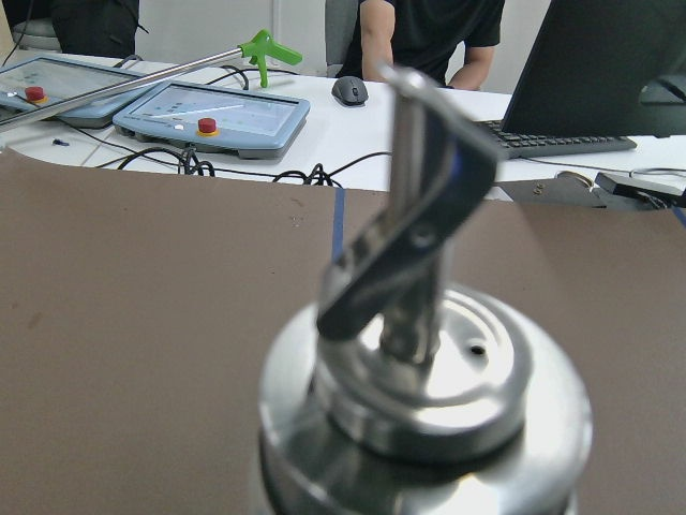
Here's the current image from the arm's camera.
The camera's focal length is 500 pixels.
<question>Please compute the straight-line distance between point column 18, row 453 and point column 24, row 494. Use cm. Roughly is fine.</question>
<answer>3 cm</answer>
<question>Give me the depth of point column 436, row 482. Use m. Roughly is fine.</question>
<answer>0.14 m</answer>
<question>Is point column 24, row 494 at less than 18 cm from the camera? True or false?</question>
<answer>false</answer>
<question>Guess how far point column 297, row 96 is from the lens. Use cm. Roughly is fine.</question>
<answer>107 cm</answer>
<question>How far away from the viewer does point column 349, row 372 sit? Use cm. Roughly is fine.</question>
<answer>15 cm</answer>
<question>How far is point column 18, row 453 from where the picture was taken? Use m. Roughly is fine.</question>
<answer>0.29 m</answer>
